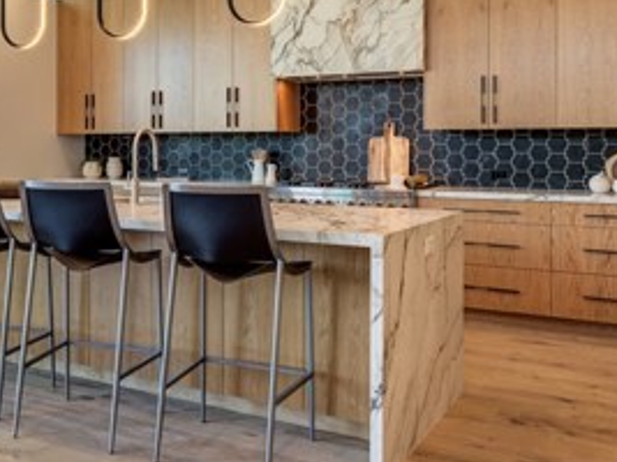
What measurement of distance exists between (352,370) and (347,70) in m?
3.30

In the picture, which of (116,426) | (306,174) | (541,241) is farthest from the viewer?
(306,174)

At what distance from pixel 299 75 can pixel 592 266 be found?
2.56 m

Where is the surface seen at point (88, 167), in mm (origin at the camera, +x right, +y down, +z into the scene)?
(-2223, -638, 7476)

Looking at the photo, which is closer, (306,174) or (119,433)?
(119,433)

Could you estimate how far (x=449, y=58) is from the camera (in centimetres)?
585

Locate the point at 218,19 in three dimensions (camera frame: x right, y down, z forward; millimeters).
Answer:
(-792, -1862, 6553)

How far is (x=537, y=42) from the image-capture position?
18.4ft

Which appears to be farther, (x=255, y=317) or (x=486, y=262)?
(x=486, y=262)

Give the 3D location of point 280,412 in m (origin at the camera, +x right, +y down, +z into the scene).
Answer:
(-0.14, 0.78, 3.47)

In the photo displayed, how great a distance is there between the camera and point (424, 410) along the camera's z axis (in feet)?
11.1

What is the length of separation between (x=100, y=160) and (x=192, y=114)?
4.73 ft

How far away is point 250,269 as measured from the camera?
293 centimetres

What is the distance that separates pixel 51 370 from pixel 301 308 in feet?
4.63

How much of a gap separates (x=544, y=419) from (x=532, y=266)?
1.97 m

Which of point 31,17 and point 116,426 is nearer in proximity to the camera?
point 116,426

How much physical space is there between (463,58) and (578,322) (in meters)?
1.97

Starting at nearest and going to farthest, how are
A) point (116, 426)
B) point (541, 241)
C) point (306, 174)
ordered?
point (116, 426), point (541, 241), point (306, 174)

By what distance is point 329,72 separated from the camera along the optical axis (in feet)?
20.2

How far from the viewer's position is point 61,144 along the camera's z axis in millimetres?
7362

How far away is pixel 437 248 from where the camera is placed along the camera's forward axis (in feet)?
11.4

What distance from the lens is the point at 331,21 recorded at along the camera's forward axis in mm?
6086

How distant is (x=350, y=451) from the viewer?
127 inches
